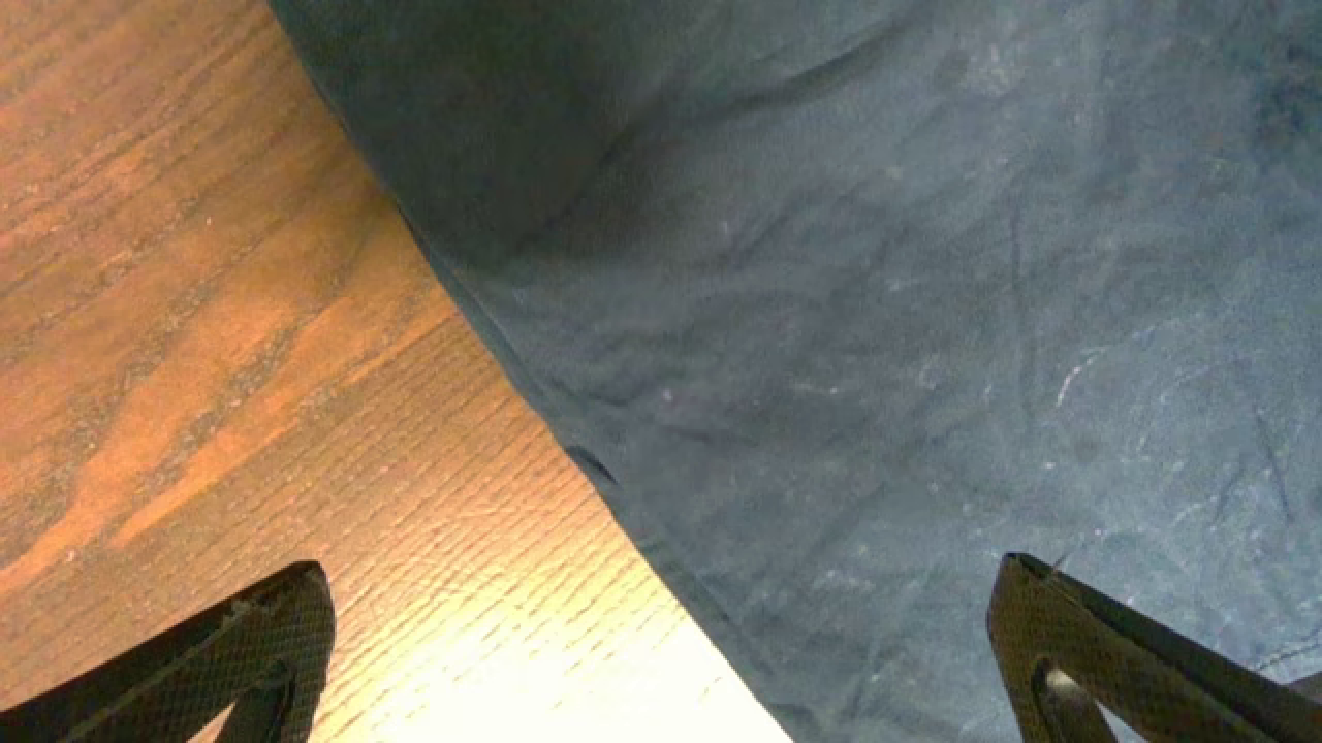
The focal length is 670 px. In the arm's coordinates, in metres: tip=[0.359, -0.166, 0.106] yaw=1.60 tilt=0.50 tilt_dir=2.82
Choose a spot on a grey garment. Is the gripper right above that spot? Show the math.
Grey garment: at (874, 254)
Spot straight below the gripper: (586, 497)
Error right in the image ~ 0.087 m
Error up in the image ~ 0.075 m
Image right, in the arm's axes = (cos(yaw), sin(yaw)) = (cos(1.60), sin(1.60)) = (-0.029, 1.000)
Image up, in the arm's axes = (-sin(yaw), cos(yaw)) = (-1.000, -0.029)
Move = error right * image right + error up * image up = 0.087 * (-0.029, 1.000) + 0.075 * (-1.000, -0.029) = (-0.078, 0.085) m
New position = tip + move = (0.359, -0.166) + (-0.078, 0.085) = (0.281, -0.081) m
Distance to move = sqrt((-0.078)**2 + 0.085**2) = 0.115 m
Lined up (within 0.02 m)? 0.115 >= 0.02, so no
